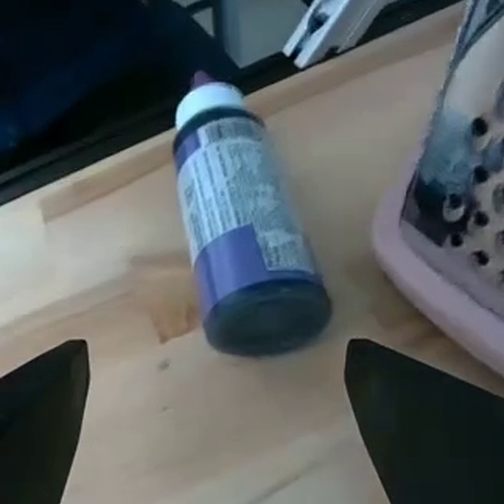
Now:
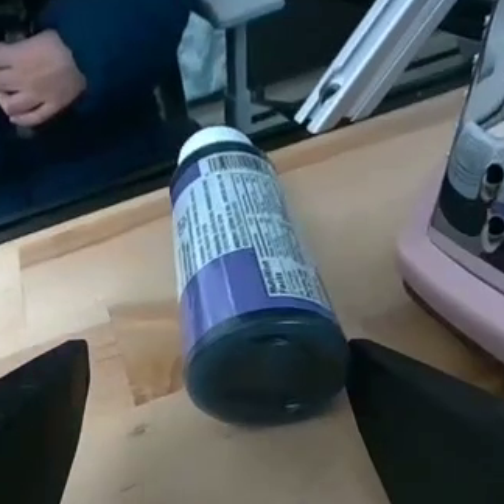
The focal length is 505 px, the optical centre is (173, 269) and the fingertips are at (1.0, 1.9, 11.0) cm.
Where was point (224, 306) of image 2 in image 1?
[231, 279]
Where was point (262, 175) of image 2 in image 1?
[255, 142]
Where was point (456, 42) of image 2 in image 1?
out of view
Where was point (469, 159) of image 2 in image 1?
[447, 154]
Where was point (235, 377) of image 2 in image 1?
[242, 330]
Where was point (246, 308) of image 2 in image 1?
[249, 281]
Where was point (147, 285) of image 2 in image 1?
[160, 234]
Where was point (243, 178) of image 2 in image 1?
[239, 149]
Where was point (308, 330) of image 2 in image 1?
[300, 294]
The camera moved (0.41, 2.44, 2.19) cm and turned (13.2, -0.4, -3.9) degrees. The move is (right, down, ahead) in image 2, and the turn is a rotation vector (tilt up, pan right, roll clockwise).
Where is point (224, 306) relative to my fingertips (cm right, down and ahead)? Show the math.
Match in image 1: (231, 279)
Lens distortion: small
Without the rotation = (231, 279) rotated by (-13.2, 0.4, 3.9) degrees = (232, 402)
Disparity in y = 402 - 306 = 96 px
Pixels from centre = 402 - 269 = 133 px
Depth = (focal length * move down - pixels from centre * move ahead) / disparity = (505 * 2.44 - 133 * 2.19) / 96 = (1232.2 - 291.27) / 96 = 940.93 / 96 = 9.8 cm
Right of the camera = (x - centre x) * depth / focal length = (224 - 173) * 9.8 / 505 = 1.0 cm
Down from the camera = (y - centre y) * depth / focal length = (306 - 269) * 9.8 / 505 = 0.7 cm
Offset = (right, down, depth) - fingertips = (1.0, 0.7, 9.8) - (1.0, 1.9, 11.0) = (0.0, -1.2, -1.2) cm
Between the fingers? maybe
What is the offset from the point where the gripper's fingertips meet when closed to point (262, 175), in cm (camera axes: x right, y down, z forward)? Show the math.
Match in image 1: (255, 142)
Lens distortion: small
Without the rotation = (255, 142) rotated by (-13.2, 0.4, 3.9) degrees = (261, 267)
Disparity in y = 267 - 175 = 92 px
Pixels from centre = 267 - 269 = -2 px
Depth = (focal length * move down - pixels from centre * move ahead) / disparity = (505 * 2.44 - (-2) * 2.19) / 92 = (1232.2 - (-4.38)) / 92 = 1236.58 / 92 = 13.4 cm
Right of the camera = (x - centre x) * depth / focal length = (262 - 173) * 13.4 / 505 = 2.4 cm
Down from the camera = (y - centre y) * depth / focal length = (175 - 269) * 13.4 / 505 = -2.5 cm
Offset = (right, down, depth) - fingertips = (2.4, -2.5, 13.4) - (1.0, 1.9, 11.0) = (1.4, -4.4, 2.4) cm
Between the fingers? no
